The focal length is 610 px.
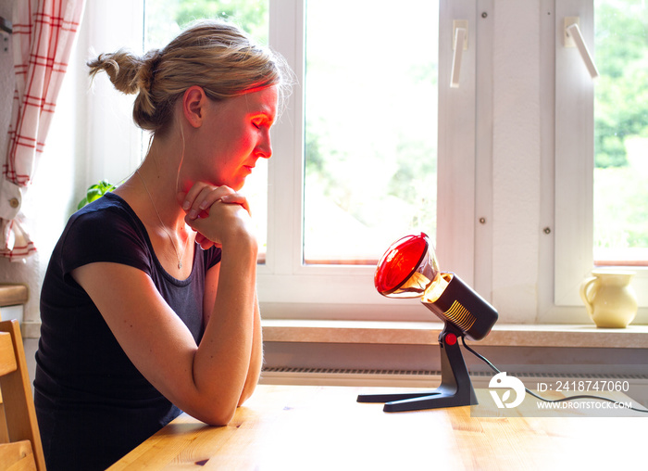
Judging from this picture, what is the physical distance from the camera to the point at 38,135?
183cm

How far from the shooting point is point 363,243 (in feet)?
6.91

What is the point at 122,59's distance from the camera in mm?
1220

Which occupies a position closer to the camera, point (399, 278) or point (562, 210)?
point (399, 278)

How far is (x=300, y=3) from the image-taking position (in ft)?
6.94

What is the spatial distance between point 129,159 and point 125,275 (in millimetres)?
1279

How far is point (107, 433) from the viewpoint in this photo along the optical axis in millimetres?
1065

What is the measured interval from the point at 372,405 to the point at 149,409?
41 cm

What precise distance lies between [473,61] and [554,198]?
52 cm

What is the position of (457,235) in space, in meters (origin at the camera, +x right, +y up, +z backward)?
(0.45, 0.00, -2.03)

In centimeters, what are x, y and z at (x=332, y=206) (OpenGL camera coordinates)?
(3, 10, -212)

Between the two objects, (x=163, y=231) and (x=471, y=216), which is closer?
(x=163, y=231)

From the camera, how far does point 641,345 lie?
1.73 meters

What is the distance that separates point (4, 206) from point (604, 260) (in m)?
1.87

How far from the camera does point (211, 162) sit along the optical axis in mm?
1186

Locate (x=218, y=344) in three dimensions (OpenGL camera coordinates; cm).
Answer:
(-17, -17, -97)

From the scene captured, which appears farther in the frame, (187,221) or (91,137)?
(91,137)

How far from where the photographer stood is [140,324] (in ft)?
3.15

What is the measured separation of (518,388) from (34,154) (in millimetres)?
1493

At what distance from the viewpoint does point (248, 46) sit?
3.95ft

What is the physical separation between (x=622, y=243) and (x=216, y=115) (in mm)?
1448
